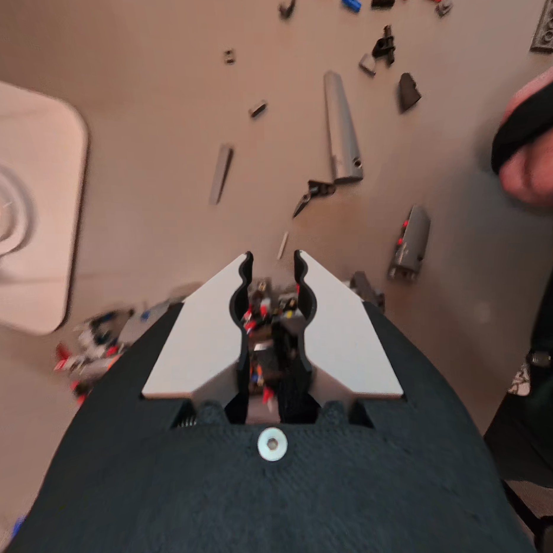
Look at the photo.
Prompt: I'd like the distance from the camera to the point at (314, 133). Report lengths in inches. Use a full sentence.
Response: From where the picture was taken, the point at (314, 133) is about 7.9 inches away.

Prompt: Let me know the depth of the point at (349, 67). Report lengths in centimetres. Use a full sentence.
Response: The point at (349, 67) sits 19.0 centimetres from the camera.

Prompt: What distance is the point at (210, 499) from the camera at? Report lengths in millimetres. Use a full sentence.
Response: From the viewpoint of this photo, the point at (210, 499) is 41 millimetres away.

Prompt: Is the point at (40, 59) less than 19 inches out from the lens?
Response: yes

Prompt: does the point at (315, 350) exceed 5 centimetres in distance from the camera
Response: yes

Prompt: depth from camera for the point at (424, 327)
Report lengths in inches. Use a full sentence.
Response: The point at (424, 327) sits 8.7 inches from the camera.

